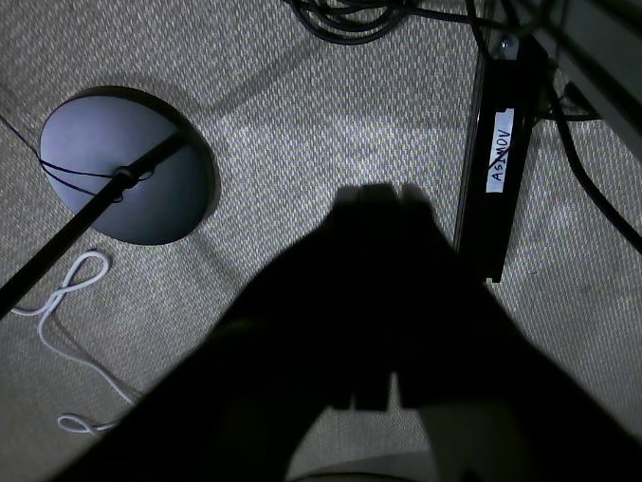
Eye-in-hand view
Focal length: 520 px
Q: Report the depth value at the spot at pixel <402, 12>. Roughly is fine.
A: Roughly 29 cm.
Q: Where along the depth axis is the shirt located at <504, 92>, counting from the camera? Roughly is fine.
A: Not found.
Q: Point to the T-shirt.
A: Not in frame.
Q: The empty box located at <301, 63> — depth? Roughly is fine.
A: Not in frame.
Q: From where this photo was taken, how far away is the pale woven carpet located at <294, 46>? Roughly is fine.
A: Roughly 32 cm.
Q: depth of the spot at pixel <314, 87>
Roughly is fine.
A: Roughly 33 cm.
